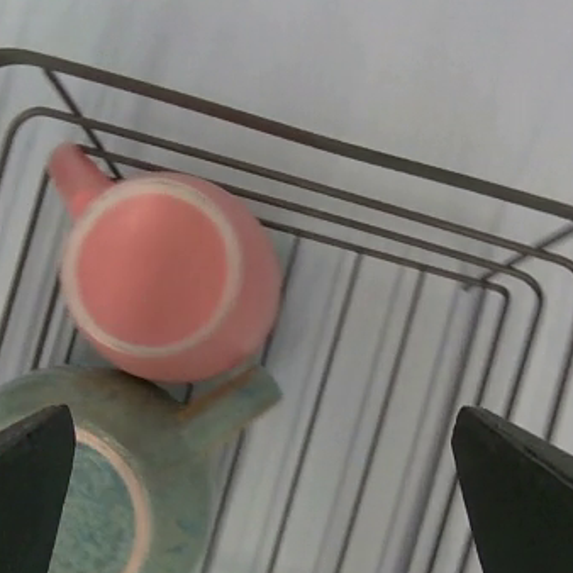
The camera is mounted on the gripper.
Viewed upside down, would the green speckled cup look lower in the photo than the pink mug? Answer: no
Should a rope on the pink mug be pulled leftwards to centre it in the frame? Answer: no
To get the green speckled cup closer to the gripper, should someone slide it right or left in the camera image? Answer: right
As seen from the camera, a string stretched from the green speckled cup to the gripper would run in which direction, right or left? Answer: right
